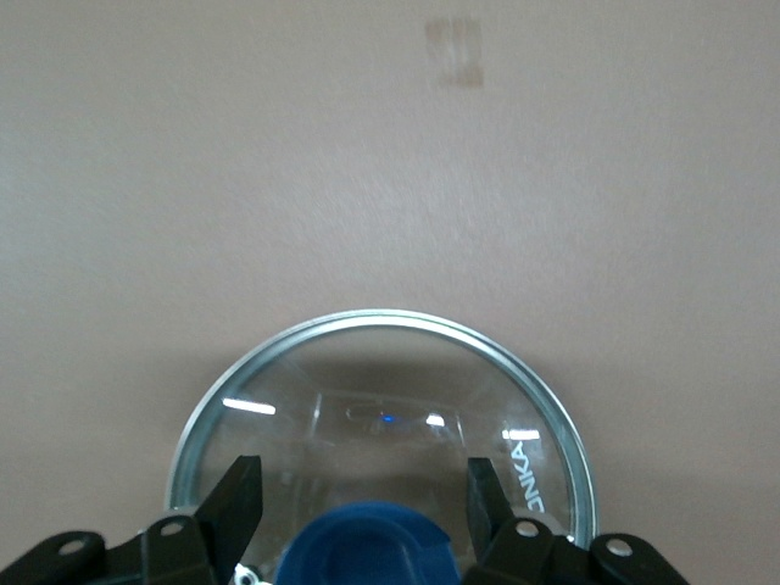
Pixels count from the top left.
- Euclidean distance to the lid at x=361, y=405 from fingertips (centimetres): 3
